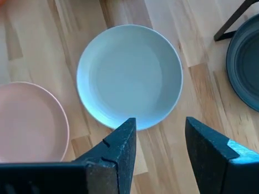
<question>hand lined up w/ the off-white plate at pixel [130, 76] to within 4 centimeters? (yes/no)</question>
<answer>no</answer>
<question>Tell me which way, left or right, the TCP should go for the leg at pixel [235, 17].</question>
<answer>right</answer>
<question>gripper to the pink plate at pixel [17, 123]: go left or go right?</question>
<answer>left</answer>
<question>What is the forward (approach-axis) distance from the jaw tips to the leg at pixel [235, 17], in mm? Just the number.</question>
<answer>192</answer>
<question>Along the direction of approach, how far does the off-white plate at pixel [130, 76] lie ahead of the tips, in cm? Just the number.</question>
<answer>25.1</answer>
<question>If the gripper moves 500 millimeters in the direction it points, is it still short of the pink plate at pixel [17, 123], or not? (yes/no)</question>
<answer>no</answer>
